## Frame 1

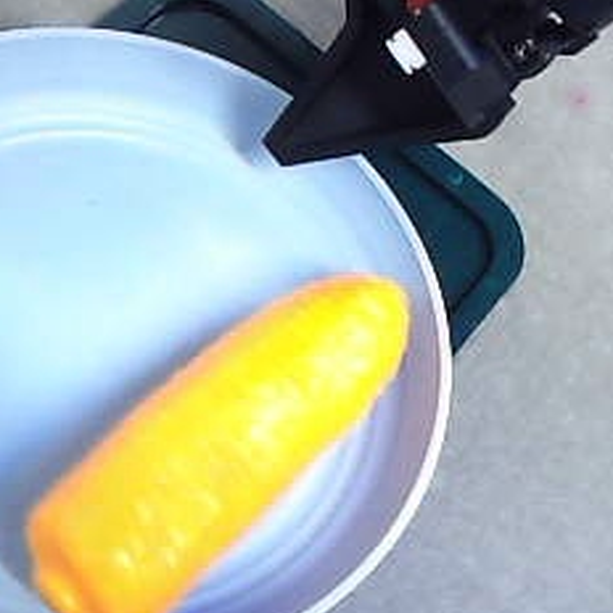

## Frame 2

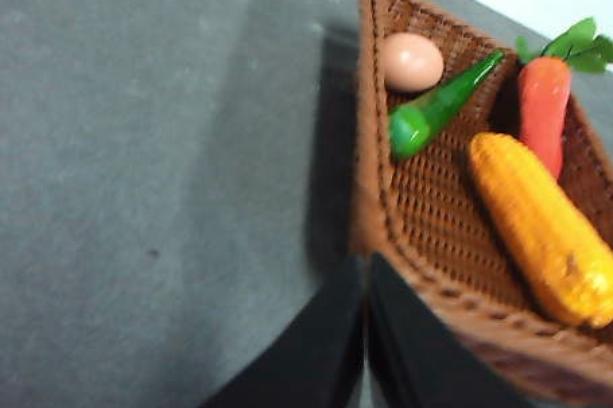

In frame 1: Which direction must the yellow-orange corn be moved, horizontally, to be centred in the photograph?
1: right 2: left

1

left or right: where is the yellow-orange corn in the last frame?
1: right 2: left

1

